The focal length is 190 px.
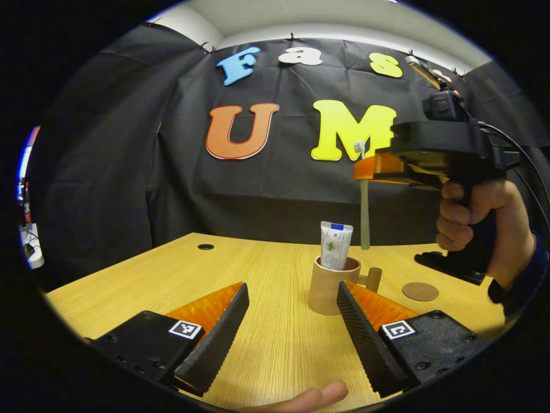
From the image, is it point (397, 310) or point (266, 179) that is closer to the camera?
point (397, 310)

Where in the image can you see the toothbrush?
[364,212]

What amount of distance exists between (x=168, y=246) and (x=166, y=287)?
0.243 metres

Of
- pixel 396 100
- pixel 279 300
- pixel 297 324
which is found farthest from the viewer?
pixel 396 100

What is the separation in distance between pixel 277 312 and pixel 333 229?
0.160 meters

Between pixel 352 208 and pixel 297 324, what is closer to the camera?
pixel 297 324

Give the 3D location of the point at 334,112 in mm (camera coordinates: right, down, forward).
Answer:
(206, -397, 565)

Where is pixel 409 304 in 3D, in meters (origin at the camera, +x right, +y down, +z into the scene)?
(0.221, 0.189, 0.203)

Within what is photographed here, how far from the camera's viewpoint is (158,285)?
0.252 metres

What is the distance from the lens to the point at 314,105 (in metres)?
0.578

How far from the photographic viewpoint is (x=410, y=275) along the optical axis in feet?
1.000

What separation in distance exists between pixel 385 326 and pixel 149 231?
824mm

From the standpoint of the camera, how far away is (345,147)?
0.564 m

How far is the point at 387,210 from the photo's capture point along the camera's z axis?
0.552 meters

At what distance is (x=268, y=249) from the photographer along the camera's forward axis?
1.686 feet

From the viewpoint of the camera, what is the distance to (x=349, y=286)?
12.2 cm

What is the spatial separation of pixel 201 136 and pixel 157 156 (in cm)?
21.2

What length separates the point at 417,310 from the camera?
0.180m
